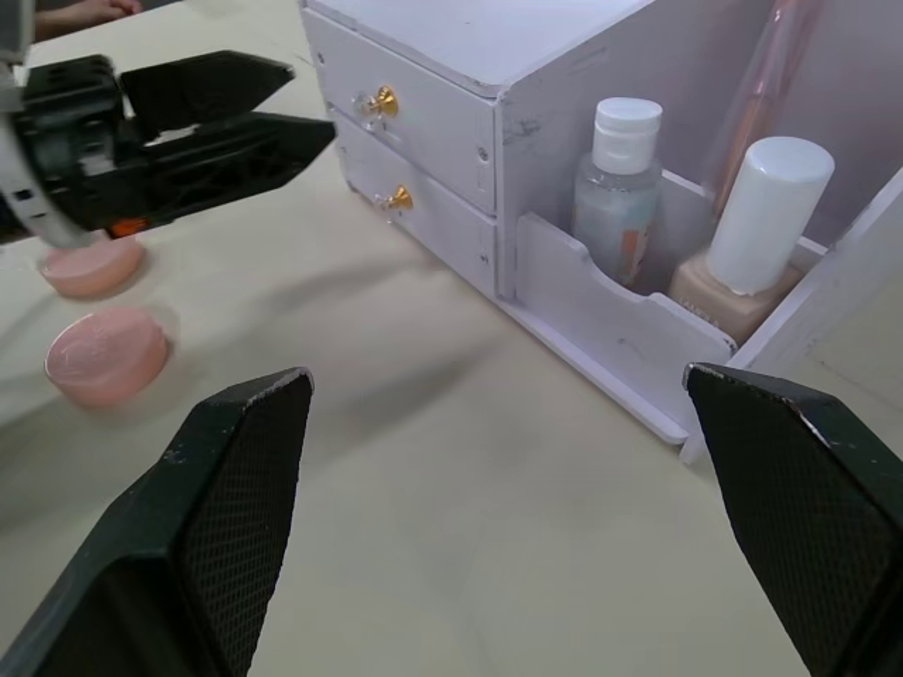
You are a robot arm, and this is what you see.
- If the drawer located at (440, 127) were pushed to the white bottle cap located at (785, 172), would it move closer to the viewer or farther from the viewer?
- Closer.
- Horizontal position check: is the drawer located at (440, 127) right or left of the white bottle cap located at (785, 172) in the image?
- Left.
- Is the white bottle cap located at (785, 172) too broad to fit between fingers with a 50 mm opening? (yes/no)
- No.
